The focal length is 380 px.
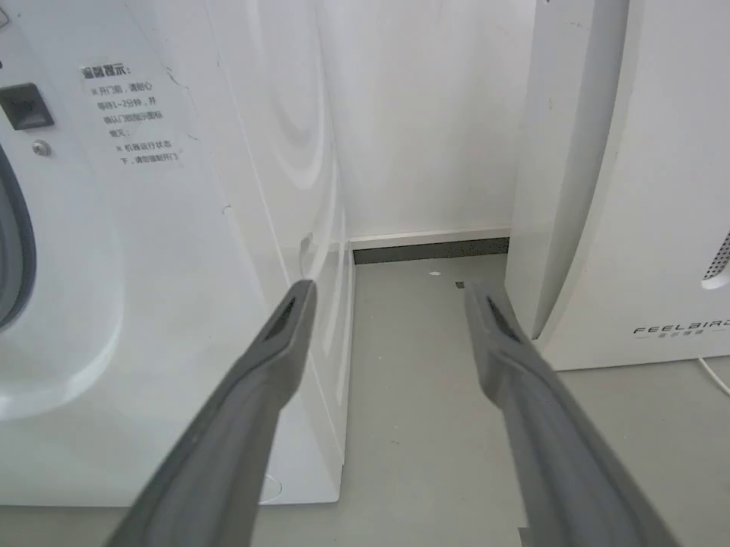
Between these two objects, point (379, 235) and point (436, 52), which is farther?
point (379, 235)

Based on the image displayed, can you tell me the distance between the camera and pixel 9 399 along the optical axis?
0.348 m

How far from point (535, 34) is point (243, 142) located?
1.313ft

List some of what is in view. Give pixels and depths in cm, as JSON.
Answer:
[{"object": "washing machine", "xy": [128, 288], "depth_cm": 24.5}, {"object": "white appliance", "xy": [691, 191], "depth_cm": 35.3}]

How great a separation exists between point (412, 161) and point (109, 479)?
0.658 m

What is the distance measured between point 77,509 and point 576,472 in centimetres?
66.3

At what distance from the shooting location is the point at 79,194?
0.744ft

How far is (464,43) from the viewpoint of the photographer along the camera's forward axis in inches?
23.52

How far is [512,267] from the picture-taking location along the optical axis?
0.624 meters

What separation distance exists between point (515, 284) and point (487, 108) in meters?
0.318

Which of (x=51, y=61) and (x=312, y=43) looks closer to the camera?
(x=51, y=61)

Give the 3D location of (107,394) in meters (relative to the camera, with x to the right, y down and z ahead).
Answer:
(-0.212, 0.100, 0.316)

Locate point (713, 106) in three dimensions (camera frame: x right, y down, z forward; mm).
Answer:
(311, -149, 305)

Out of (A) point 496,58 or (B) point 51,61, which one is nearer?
(B) point 51,61

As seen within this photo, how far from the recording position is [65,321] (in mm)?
296

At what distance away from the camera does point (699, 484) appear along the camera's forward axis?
16.68 inches

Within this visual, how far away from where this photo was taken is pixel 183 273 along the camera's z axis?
0.775ft

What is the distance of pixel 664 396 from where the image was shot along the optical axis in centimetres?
52.0
